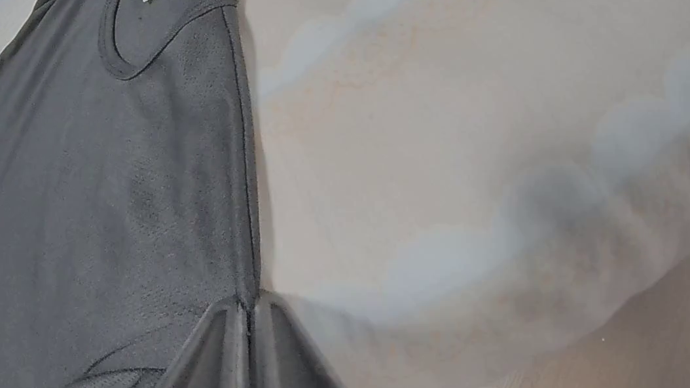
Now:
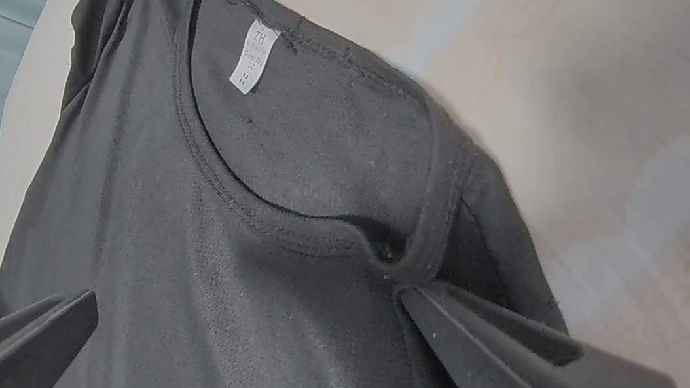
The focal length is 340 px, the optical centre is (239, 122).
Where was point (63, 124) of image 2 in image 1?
[28, 25]
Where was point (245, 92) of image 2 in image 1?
[144, 1]
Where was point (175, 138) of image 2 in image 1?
[96, 28]
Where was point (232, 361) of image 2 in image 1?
[68, 157]
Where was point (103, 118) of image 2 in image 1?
[60, 17]
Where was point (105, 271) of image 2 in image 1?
[20, 119]
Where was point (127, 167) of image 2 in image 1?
[61, 48]
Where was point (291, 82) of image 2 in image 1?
out of view
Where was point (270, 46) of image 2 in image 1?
out of view
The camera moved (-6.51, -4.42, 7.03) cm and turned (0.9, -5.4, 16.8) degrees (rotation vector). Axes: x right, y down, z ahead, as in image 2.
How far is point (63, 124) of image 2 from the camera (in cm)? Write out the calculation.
In image 1: (28, 25)
Lens distortion: too large to triangulate
Depth by eye ≈ 32.2 cm
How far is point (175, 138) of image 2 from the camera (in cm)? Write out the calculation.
In image 1: (96, 28)
Lens distortion: too large to triangulate
Depth by eye ≈ 17.5 cm
